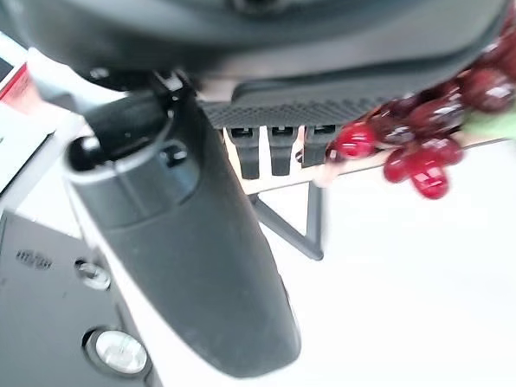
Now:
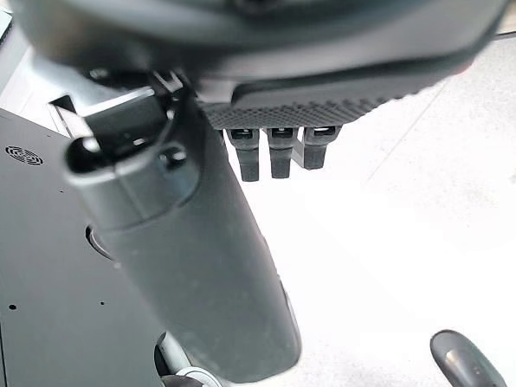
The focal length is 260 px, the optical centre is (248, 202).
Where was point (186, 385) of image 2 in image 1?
out of view
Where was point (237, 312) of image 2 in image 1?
on the gripper
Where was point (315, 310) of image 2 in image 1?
out of view
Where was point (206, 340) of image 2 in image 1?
on the gripper
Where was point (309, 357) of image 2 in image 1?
out of view
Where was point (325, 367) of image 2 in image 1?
out of view
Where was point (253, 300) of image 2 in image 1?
on the gripper
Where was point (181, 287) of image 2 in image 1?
on the gripper
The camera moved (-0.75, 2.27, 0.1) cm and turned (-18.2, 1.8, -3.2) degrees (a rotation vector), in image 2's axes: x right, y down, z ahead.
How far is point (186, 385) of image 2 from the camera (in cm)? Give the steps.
Same point in image 1: out of view, so can't triangulate
Depth: about 53.2 cm
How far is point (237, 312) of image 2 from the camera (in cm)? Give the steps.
Same point in image 1: it moves with the camera, so can't triangulate
Depth: about 7.1 cm
